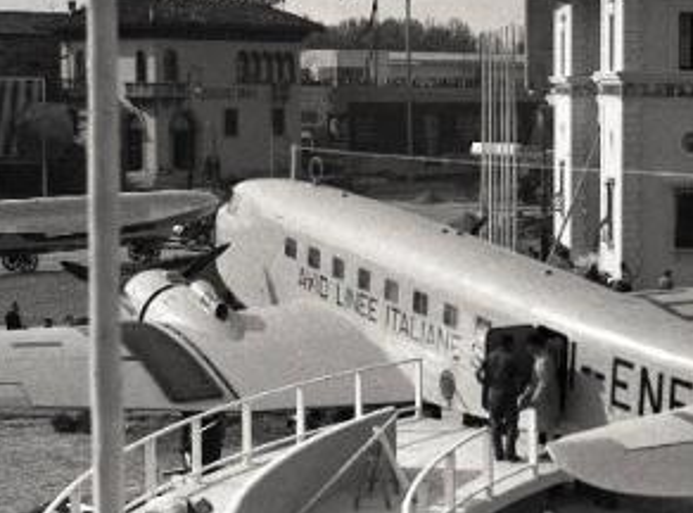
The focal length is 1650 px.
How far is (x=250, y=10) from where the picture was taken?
2974 inches

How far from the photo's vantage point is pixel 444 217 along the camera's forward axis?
185 ft

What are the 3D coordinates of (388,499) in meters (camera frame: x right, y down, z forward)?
(0.45, 2.65, 17.98)

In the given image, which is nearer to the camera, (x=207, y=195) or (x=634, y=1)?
(x=634, y=1)

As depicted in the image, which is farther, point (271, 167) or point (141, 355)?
point (271, 167)

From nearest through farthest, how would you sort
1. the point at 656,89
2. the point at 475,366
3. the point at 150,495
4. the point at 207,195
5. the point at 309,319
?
the point at 150,495 → the point at 475,366 → the point at 309,319 → the point at 656,89 → the point at 207,195

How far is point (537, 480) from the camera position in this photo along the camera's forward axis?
18.5 meters

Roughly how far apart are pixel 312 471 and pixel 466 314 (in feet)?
20.1

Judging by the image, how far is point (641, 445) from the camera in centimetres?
1364

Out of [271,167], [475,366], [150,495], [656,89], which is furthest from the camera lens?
[271,167]

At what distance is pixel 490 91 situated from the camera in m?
49.4

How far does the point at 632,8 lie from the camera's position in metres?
40.4

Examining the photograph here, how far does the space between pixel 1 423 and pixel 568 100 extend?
2122cm

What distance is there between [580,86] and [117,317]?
129 feet

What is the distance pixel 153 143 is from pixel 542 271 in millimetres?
50121

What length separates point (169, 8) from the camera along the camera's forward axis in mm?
73798

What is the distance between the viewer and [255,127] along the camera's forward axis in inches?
2982

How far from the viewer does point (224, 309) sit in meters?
27.3

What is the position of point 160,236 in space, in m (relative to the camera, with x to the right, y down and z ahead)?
(-6.09, -0.65, 55.04)

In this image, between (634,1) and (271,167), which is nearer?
(634,1)

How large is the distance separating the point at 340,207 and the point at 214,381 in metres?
4.63

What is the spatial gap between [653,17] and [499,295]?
1966 centimetres

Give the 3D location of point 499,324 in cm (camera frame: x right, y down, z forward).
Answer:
(207, 92, 2234)
